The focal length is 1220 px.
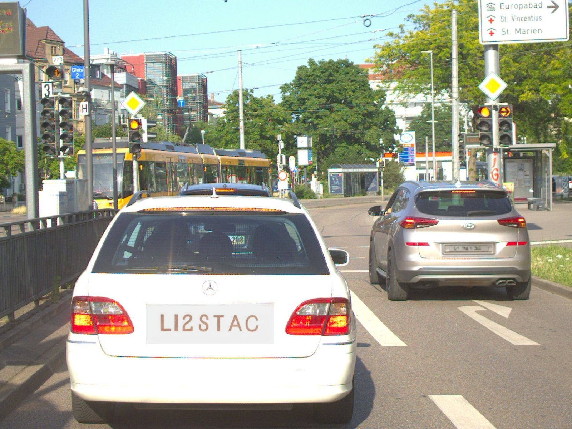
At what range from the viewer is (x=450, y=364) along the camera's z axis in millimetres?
10763

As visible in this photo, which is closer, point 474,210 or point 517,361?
point 517,361

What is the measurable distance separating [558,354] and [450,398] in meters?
2.69

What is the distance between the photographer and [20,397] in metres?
8.26

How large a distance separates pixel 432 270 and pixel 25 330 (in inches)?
249

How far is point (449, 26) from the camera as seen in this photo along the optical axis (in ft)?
241

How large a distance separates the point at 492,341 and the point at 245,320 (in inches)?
234

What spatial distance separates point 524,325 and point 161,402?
787 centimetres

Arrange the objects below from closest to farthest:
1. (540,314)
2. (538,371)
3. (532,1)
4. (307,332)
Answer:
(307,332), (538,371), (540,314), (532,1)

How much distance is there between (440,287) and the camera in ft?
53.9

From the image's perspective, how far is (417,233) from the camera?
15990 mm

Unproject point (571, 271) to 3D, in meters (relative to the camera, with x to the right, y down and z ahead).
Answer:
(4.65, 0.92, 19.98)

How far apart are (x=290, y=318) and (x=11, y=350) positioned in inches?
169

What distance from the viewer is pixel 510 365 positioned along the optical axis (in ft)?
35.3

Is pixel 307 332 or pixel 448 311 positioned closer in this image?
pixel 307 332

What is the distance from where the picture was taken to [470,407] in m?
8.69

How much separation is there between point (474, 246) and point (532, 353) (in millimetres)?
4552

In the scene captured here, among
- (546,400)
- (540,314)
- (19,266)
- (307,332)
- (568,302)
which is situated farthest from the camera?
(568,302)

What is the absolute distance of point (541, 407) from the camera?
8.72 meters

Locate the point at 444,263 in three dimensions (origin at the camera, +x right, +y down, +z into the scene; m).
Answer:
(2.04, 0.63, 15.84)

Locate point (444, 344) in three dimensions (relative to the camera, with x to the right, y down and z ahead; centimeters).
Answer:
(159, 129, 1225)

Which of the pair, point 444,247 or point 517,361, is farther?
point 444,247

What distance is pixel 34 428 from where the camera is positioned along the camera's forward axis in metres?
7.62
